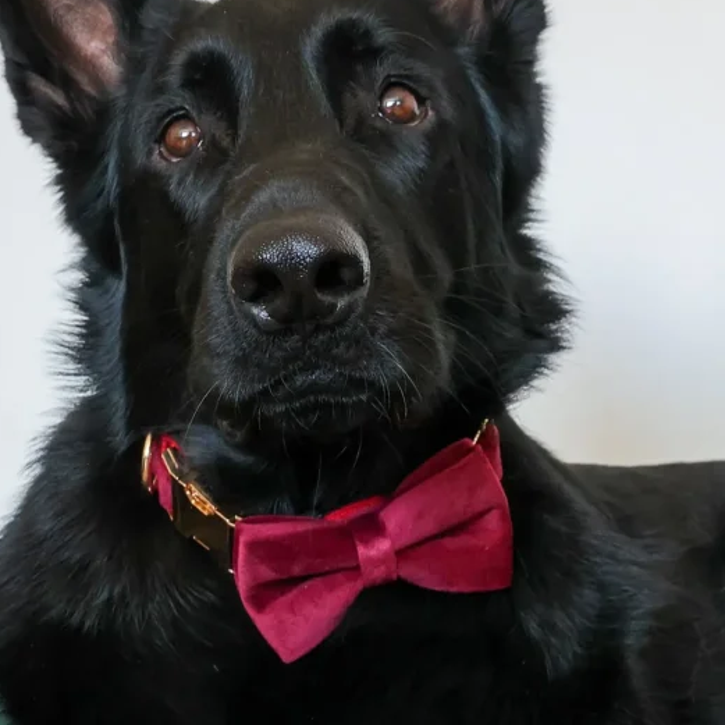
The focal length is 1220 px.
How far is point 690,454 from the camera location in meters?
2.59

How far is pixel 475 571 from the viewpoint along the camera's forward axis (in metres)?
1.23

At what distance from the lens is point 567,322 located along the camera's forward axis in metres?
1.47

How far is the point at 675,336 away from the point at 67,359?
1454 millimetres

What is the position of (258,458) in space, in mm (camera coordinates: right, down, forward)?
(-110, 102, 1307)

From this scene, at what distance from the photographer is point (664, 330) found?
8.26 ft

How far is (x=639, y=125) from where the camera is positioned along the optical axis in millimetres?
2523

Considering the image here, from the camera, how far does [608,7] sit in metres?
2.51

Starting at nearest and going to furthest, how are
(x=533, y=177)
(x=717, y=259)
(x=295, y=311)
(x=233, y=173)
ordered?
(x=295, y=311) → (x=233, y=173) → (x=533, y=177) → (x=717, y=259)

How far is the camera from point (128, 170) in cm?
142

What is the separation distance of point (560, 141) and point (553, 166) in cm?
5

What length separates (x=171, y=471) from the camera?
1276mm

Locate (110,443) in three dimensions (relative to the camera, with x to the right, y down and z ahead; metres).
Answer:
(-0.28, 0.09, 1.37)

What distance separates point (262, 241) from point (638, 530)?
3.17 ft

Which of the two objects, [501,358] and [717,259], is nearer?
[501,358]

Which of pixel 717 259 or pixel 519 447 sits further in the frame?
pixel 717 259

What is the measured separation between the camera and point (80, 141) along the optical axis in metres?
1.50

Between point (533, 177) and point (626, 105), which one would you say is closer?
point (533, 177)

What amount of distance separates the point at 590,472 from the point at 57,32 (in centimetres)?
103

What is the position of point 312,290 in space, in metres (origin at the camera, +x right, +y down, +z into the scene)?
(-0.04, -0.06, 1.07)

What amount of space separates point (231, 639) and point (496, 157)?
641 mm

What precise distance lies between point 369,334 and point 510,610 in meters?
0.36

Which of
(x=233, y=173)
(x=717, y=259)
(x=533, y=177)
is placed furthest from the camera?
(x=717, y=259)
